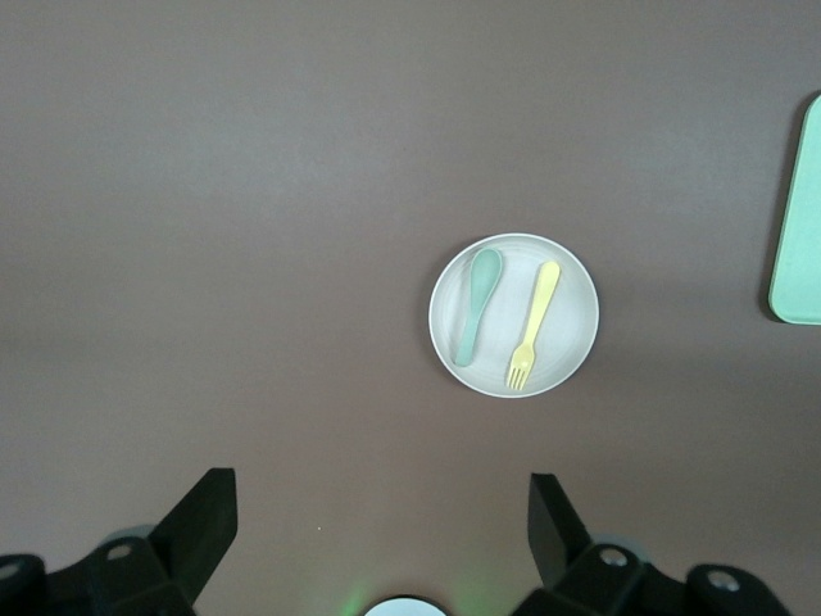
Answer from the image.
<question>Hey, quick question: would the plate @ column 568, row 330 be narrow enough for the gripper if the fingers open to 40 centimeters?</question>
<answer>yes</answer>
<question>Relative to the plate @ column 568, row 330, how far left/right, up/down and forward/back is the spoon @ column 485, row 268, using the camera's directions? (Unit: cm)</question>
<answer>left by 10.4, up by 7.3, back by 1.9</answer>
